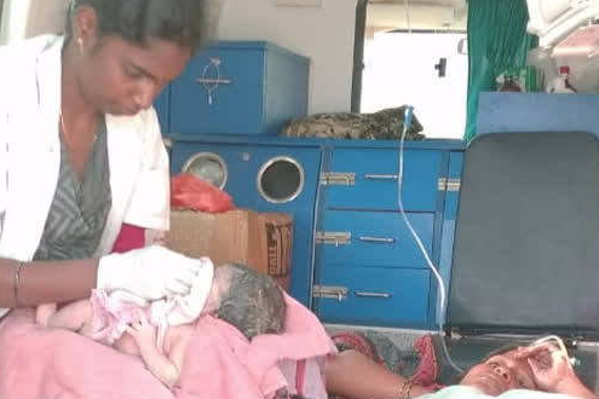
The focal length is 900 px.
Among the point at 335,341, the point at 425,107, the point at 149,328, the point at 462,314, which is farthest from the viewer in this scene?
the point at 425,107

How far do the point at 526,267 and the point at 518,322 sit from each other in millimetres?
198

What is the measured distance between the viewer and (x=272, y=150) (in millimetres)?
3728

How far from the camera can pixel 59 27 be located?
3.42 meters

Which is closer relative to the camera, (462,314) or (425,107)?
(462,314)

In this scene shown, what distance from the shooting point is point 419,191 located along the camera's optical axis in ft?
11.9

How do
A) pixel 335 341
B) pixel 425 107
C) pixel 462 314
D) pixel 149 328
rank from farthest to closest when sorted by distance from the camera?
pixel 425 107 > pixel 462 314 > pixel 335 341 > pixel 149 328

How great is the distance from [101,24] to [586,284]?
2121 millimetres

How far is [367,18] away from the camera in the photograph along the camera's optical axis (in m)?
4.41

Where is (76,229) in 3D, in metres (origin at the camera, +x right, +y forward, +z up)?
(-0.47, 1.89, -0.06)

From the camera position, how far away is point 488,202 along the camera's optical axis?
332cm

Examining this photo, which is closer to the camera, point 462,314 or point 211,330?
point 211,330

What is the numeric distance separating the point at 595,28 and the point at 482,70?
6.58 feet

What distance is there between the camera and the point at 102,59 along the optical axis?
176 cm

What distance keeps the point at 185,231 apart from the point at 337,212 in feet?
2.53

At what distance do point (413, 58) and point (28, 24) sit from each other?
6.28 ft

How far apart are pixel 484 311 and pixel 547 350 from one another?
0.97 meters

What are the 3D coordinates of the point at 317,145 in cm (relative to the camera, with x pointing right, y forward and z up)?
(7, 369, 22)

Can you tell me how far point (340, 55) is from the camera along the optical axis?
4.41m

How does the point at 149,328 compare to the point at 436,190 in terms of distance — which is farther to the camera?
the point at 436,190

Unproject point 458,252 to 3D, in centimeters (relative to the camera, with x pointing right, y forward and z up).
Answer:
(58, 330, -19)

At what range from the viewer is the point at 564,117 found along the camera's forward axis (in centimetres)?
352

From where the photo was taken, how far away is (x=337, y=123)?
3.87 m
